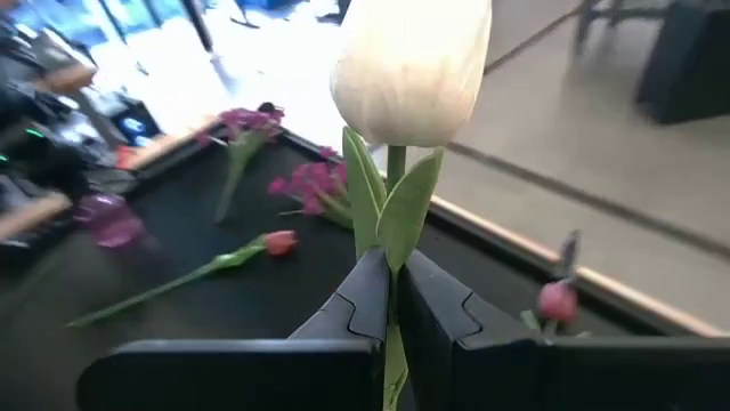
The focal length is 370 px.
* **d(point (494,281), point (268,79)) (mm):** 2988
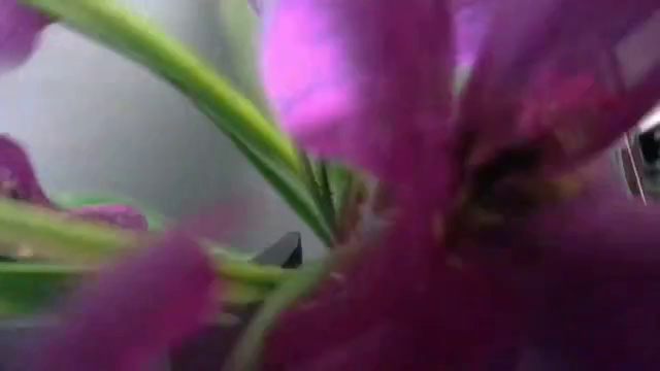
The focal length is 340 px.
* **d(point (255,292), point (129,164)) (mm):** 293
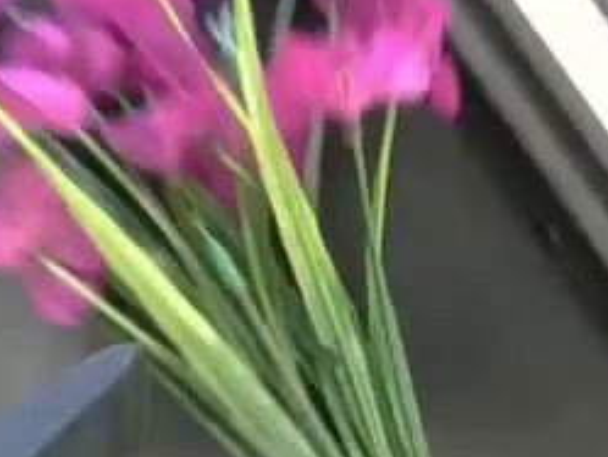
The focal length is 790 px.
* **d(point (579,397), point (6,441)) (mm):** 160
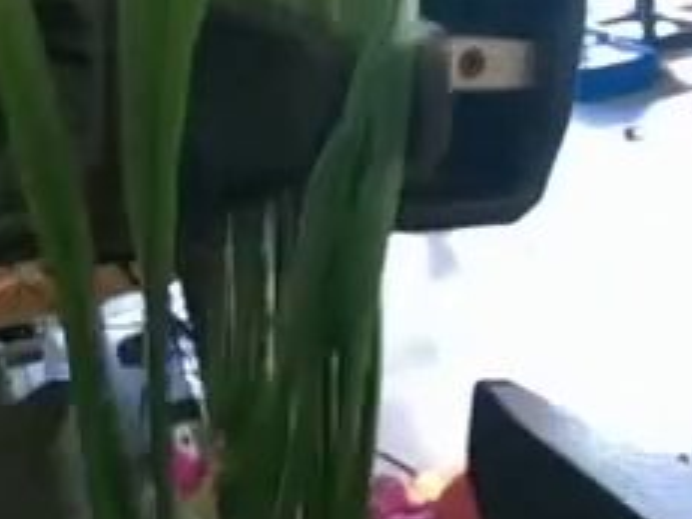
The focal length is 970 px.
* **d(point (510,421), point (426,346)) (mm):** 2835
